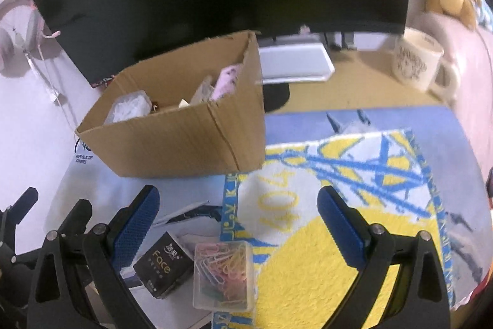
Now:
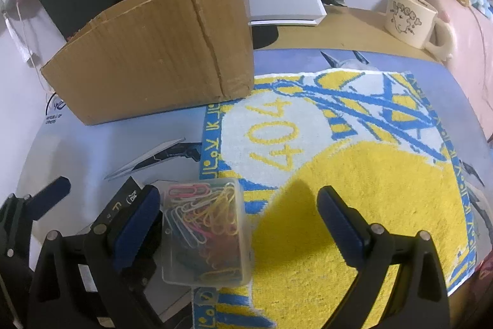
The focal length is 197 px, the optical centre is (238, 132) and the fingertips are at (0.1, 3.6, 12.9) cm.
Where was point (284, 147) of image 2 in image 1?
[285, 213]
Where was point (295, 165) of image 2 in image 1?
[293, 228]
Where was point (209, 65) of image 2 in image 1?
[226, 151]
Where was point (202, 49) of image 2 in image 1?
[219, 142]
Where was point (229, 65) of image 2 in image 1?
[241, 151]
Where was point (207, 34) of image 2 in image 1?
[223, 135]
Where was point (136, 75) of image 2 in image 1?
[166, 154]
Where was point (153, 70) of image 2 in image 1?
[180, 152]
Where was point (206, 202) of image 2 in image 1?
[225, 257]
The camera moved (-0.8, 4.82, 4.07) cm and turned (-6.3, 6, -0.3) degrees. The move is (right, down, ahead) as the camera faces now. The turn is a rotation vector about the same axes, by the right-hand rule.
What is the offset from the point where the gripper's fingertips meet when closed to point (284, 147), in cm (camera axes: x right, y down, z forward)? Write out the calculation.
Same point in image 1: (285, 213)
Lens distortion: too large to triangulate
Estimated depth ≈ 14.7 cm
Right of the camera = (x − centre x) × depth / focal length = (284 − 238) × 14.7 / 197 = 3.4 cm
Down from the camera = (y − centre y) × depth / focal length = (147 − 132) × 14.7 / 197 = 1.1 cm
From the fingertips = (right, down, depth) − fingertips = (3.4, 1.1, 14.7) − (0.1, 3.6, 12.9) = (3.3, -2.5, 1.8) cm
Between the fingers? no
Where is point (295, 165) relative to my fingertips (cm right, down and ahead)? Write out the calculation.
Same point in image 1: (293, 228)
Lens distortion: too large to triangulate
Estimated depth ≈ 13.7 cm
Right of the camera ≈ 4.2 cm
Down from the camera ≈ 2.4 cm
From the fingertips = (right, down, depth) − fingertips = (4.2, 2.4, 13.7) − (0.1, 3.6, 12.9) = (4.1, -1.2, 0.8) cm
Between the fingers? maybe
